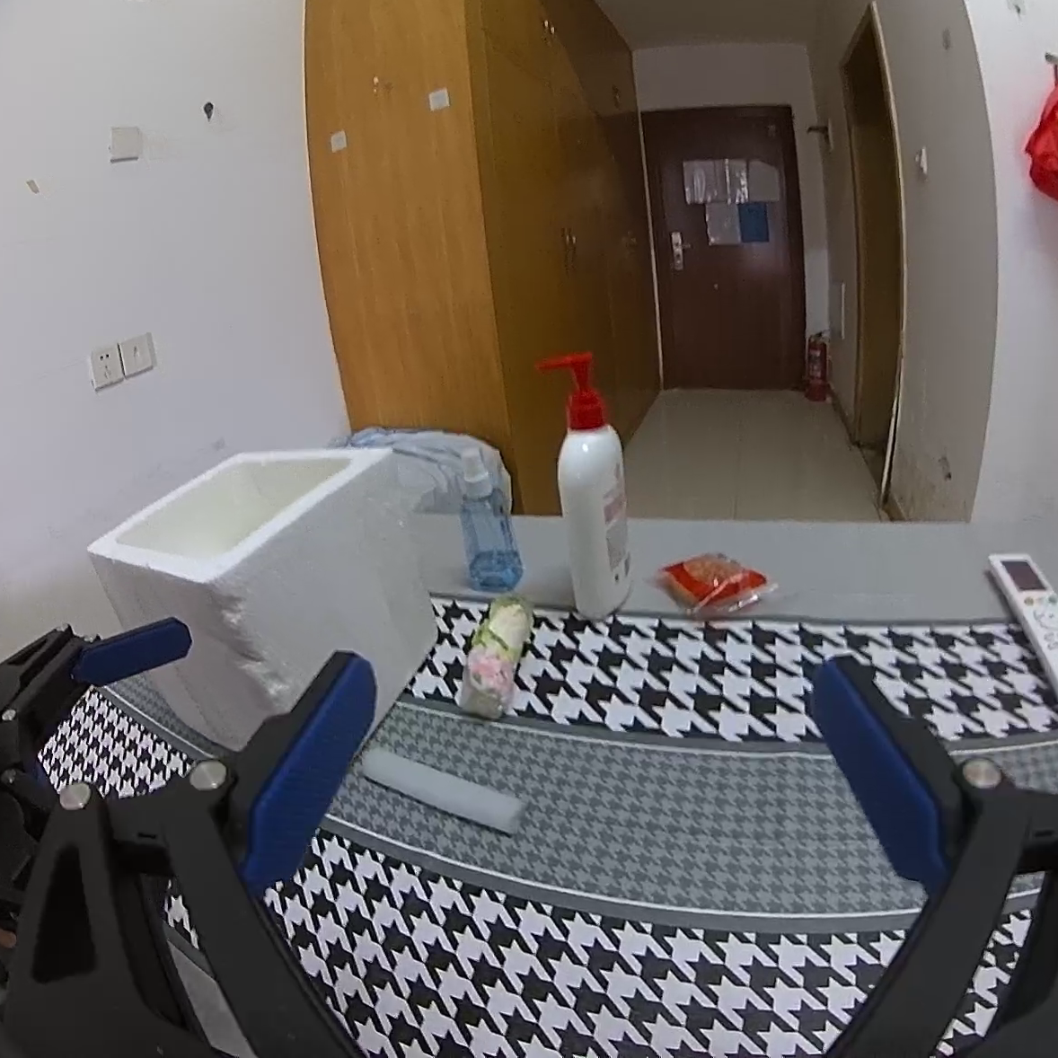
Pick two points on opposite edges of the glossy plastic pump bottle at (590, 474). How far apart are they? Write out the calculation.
Actual size ~ 19.9 cm
Opposite edges: (573, 353), (610, 614)
Size in pixels = sqrt((610 - 573)**2 + (614 - 353)**2) = 264 px
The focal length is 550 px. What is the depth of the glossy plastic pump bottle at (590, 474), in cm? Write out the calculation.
Distance = focal length * actual size / size in pixels = 550 * 19.9 / 264 = 41.5 cm
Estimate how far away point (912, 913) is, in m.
0.17
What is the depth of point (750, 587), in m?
0.41
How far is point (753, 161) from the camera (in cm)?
306.6
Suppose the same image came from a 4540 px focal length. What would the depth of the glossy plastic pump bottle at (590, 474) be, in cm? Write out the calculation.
Distance = focal length * actual size / size in pixels = 4540 * 19.9 / 264 = 342.2 cm
